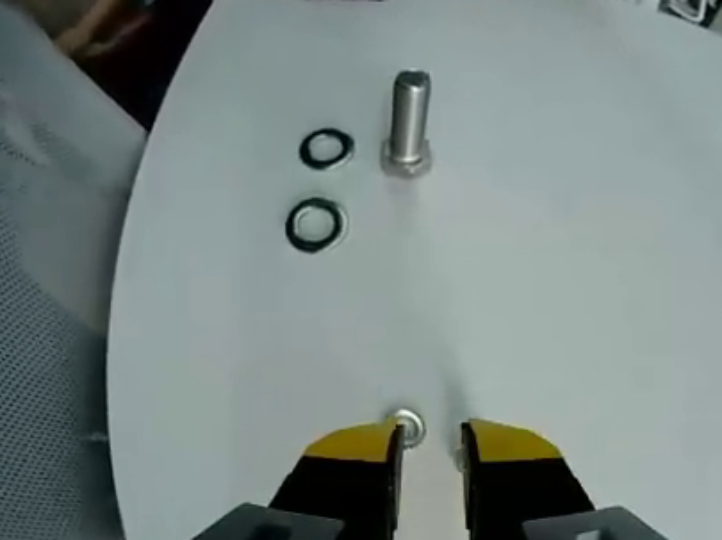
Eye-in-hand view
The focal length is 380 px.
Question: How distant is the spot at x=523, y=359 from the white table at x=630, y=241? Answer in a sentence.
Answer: The white table at x=630, y=241 and the spot at x=523, y=359 are 4.4 inches apart.

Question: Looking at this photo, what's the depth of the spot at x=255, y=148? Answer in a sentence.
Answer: The range from the camera to the spot at x=255, y=148 is 9.5 inches.

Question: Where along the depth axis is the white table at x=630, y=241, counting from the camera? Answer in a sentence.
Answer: Looking through the camera, the white table at x=630, y=241 is about 7.7 inches away.

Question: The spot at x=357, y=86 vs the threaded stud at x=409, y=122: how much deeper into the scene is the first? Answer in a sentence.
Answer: Seen from the camera, the spot at x=357, y=86 lies further off than the threaded stud at x=409, y=122 by about 3.0 inches.

